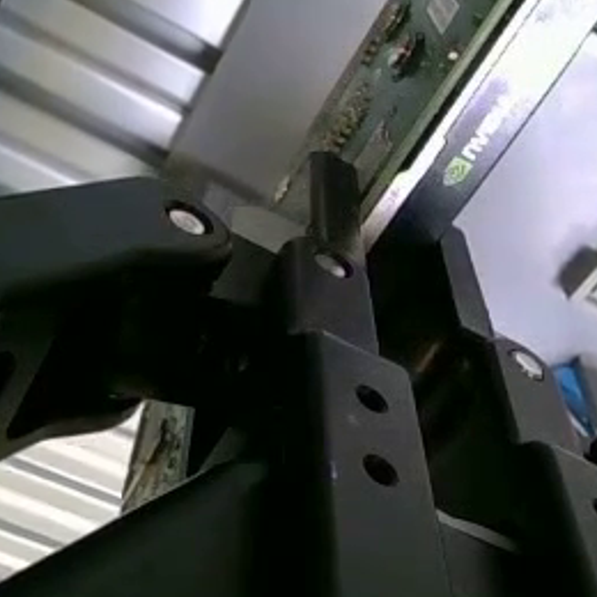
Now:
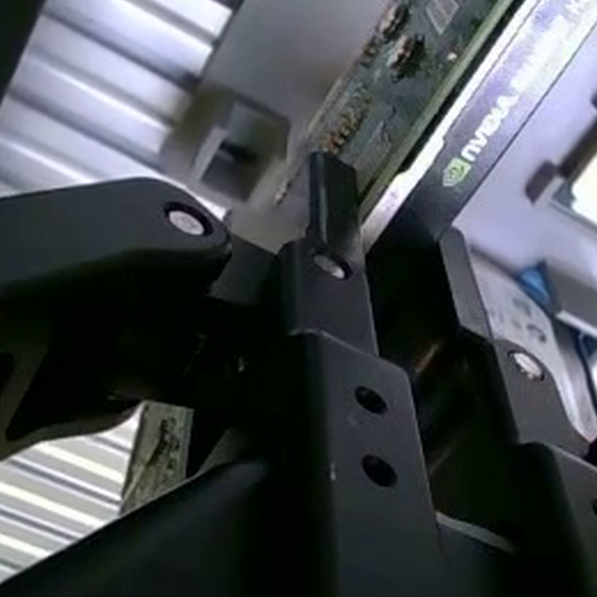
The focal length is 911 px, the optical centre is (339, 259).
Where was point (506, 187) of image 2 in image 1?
[535, 271]
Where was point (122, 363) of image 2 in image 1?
on the gripper
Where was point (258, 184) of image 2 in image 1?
hidden
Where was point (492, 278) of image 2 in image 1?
hidden
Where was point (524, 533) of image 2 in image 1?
on the gripper
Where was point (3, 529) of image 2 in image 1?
out of view
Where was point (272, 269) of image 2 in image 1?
on the gripper
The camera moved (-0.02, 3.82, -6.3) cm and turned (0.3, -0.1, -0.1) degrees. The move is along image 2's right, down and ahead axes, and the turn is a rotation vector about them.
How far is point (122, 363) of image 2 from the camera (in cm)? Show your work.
Same point in image 1: it moves with the camera, so can't triangulate
Estimated depth ~ 10.5 cm
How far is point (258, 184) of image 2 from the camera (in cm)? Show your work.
Same point in image 1: hidden, so can't triangulate
Estimated depth ~ 35.0 cm
